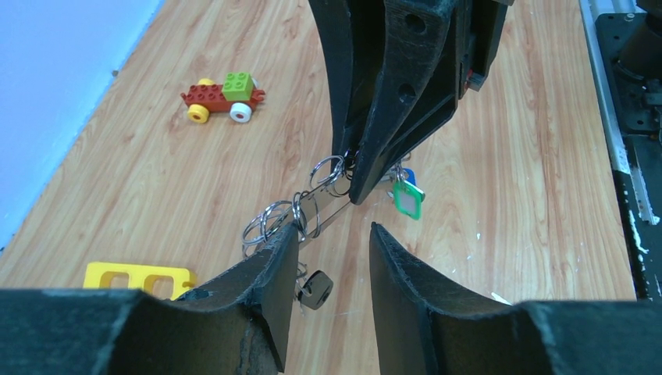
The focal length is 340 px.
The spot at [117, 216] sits 426 mm from the camera.
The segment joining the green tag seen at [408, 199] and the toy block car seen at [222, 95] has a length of 322 mm.
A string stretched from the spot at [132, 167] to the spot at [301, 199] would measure 399 mm.
